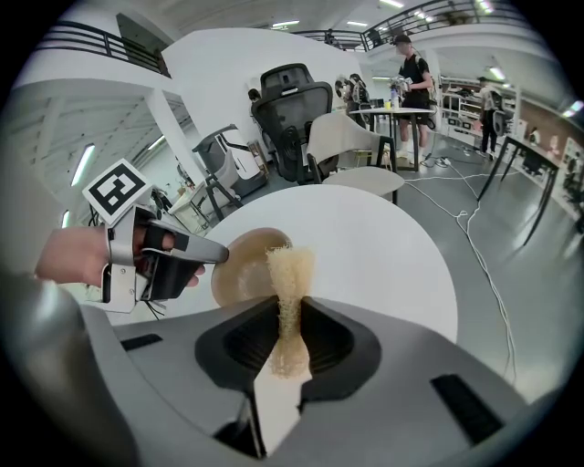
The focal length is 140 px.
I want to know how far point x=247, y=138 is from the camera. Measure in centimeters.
245.5 centimeters.
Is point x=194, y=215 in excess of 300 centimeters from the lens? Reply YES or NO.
NO.
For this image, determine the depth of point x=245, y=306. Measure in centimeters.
8.1 centimeters.
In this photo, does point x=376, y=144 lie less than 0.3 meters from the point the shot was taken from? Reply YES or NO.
NO.
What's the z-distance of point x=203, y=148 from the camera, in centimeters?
148.2 centimeters.
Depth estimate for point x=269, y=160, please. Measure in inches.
112.5 inches.
